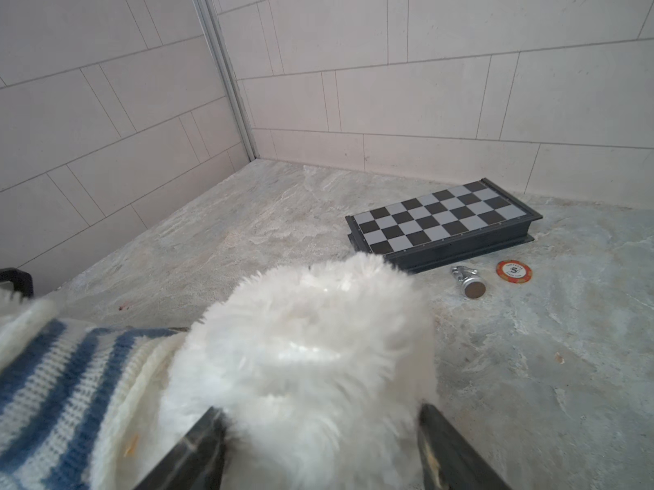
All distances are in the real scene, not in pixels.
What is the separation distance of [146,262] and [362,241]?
441mm

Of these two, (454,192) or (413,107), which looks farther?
(413,107)

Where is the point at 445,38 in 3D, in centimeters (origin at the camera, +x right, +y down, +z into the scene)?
(19.4, -31.6, 48.5)

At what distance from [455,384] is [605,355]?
15.2cm

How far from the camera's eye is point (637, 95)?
401 mm

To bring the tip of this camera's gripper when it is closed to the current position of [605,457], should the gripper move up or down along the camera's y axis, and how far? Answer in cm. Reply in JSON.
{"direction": "down", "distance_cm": 10.6}

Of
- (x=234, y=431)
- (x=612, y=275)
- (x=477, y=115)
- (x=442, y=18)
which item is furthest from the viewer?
(x=477, y=115)

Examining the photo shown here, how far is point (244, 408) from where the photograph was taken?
8.0 centimetres

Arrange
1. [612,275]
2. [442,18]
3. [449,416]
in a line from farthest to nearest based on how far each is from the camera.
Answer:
1. [442,18]
2. [612,275]
3. [449,416]

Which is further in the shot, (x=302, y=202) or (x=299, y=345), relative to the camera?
(x=302, y=202)

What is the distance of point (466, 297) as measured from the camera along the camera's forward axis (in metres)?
0.361

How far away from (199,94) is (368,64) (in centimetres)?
46.1

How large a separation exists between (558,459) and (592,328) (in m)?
0.150

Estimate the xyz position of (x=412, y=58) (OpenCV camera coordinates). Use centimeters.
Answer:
(15.3, -31.2, 52.7)

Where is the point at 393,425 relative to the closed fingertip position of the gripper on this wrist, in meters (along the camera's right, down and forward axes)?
(0.025, -0.006, -0.011)

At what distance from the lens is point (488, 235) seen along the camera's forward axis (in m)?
0.400

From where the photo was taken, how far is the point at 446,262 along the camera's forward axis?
1.337ft

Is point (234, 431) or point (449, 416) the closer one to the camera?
point (234, 431)

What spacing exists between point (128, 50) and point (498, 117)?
767 millimetres

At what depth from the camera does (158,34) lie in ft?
2.149

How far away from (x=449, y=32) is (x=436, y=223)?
30.1 centimetres

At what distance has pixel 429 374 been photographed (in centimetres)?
9.5

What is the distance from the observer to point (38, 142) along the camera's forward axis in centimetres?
52.8

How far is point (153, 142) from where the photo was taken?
0.688 m

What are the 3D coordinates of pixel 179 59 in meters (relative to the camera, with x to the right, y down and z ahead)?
(-0.369, -0.429, 0.700)

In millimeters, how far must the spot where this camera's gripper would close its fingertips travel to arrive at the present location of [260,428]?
21

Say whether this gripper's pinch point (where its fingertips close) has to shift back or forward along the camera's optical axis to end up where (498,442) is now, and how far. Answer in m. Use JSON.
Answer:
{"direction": "forward", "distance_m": 0.150}
